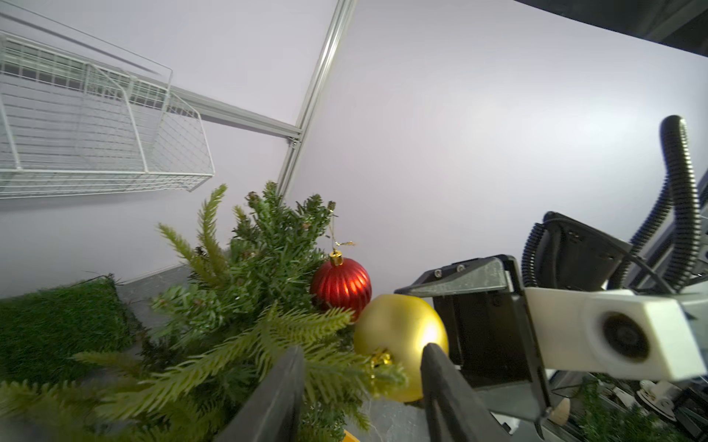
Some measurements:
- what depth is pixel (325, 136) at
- 84.9 cm.
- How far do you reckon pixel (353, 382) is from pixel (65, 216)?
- 57.8 cm.
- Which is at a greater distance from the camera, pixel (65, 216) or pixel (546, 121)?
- Pixel (546, 121).
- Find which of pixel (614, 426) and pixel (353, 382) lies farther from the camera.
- Pixel (614, 426).
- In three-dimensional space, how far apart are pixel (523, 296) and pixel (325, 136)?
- 78.5 cm.
